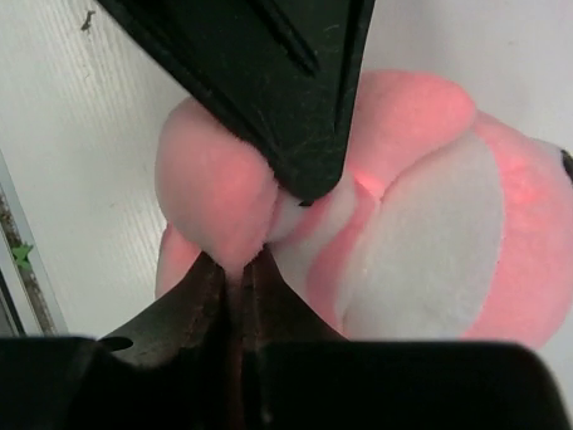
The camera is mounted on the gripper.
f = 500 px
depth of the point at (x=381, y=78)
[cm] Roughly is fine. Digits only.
16
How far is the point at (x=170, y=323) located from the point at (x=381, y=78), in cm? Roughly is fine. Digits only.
11
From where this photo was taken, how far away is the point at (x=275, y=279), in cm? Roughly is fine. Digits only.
11
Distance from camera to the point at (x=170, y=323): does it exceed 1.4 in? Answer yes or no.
Yes.
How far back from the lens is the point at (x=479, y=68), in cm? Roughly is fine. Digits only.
27
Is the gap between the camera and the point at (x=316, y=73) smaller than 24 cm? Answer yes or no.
Yes.
